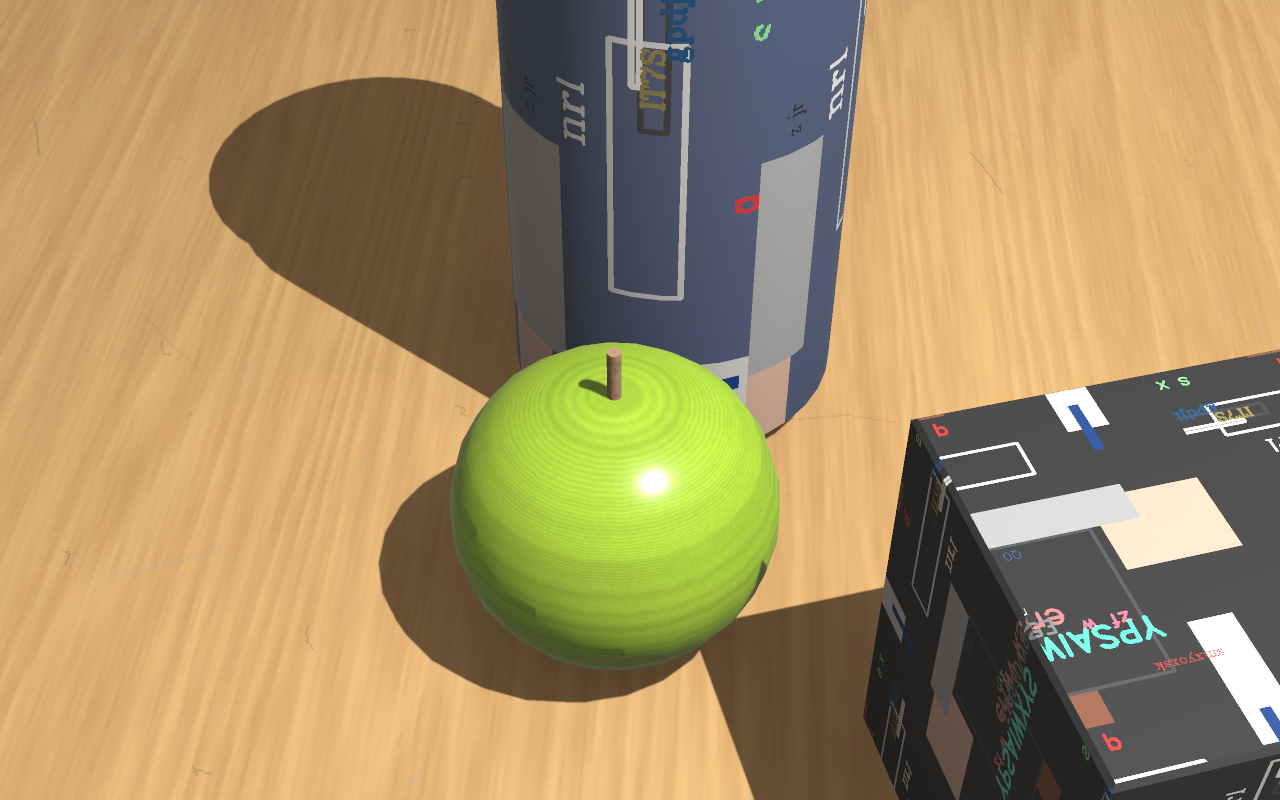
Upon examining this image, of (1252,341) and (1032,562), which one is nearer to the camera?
(1032,562)

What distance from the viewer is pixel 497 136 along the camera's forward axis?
0.444 metres

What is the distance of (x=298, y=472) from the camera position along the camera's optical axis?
1.176 ft

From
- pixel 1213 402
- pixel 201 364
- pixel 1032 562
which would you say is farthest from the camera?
pixel 201 364

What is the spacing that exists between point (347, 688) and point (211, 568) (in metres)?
0.042

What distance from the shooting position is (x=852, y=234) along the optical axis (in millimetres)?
416

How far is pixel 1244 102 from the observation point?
45.6cm

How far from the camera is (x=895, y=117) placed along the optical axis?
450 mm

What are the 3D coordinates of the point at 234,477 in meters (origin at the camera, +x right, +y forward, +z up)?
(-0.084, 0.357, -0.016)

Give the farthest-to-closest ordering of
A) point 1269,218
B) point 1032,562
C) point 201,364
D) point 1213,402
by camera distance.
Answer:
point 1269,218 > point 201,364 > point 1213,402 > point 1032,562

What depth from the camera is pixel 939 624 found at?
0.265 meters

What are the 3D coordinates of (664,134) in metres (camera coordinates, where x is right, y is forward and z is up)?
(0.004, 0.299, 0.046)

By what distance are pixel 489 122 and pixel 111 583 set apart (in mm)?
167

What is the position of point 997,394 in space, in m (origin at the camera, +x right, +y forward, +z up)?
(0.078, 0.376, 0.001)

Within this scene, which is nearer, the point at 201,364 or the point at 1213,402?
the point at 1213,402

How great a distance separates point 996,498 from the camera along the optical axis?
24.9 centimetres

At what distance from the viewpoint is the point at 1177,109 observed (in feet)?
1.488

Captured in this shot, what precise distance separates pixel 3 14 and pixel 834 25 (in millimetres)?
285

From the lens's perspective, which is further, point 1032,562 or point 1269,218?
point 1269,218

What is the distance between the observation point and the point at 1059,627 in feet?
0.761

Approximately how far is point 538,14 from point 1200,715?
157mm

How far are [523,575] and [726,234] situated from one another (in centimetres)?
7.4

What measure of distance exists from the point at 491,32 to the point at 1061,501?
27.7 centimetres
